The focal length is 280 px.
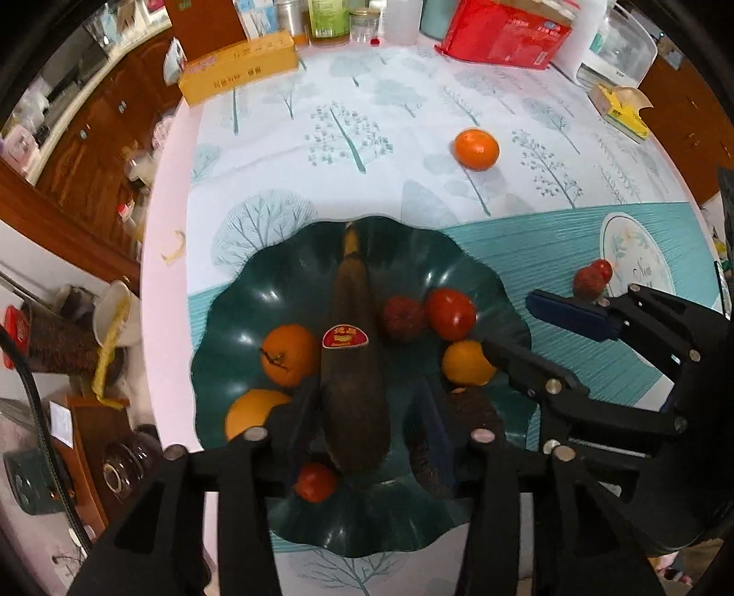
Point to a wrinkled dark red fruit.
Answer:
(404, 318)

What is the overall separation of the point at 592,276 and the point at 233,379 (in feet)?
1.005

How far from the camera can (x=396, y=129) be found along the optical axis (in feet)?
0.843

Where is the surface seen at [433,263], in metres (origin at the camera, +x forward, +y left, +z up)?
(0.197, -0.049, 0.034)

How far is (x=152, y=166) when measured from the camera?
1023mm

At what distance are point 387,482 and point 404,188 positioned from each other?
23.8cm

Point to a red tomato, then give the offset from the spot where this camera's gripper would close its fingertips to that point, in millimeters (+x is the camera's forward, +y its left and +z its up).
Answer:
[452, 314], offset (45, -56, 32)

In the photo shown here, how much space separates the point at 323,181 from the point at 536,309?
0.667ft

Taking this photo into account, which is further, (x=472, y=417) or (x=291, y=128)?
(x=291, y=128)

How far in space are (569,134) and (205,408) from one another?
546 millimetres

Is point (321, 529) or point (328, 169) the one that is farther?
point (328, 169)

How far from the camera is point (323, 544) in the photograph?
142mm

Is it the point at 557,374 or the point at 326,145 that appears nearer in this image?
the point at 557,374

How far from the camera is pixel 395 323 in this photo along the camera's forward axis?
0.569 feet

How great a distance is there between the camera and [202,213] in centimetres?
22.9

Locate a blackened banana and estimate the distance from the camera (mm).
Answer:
(353, 404), 103 mm

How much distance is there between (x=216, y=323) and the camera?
0.178m

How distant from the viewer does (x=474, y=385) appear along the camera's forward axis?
16.7 cm

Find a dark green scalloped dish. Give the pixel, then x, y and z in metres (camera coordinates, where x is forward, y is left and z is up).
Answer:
[257,284], at (0.189, 0.076, 0.018)

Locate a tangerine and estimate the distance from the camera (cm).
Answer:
[288,353], 16.1 cm

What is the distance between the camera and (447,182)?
0.239 meters

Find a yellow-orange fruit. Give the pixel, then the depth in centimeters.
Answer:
(466, 361), 16.7 centimeters

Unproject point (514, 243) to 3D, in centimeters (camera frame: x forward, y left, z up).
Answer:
(22.4, -13.5, 6.1)
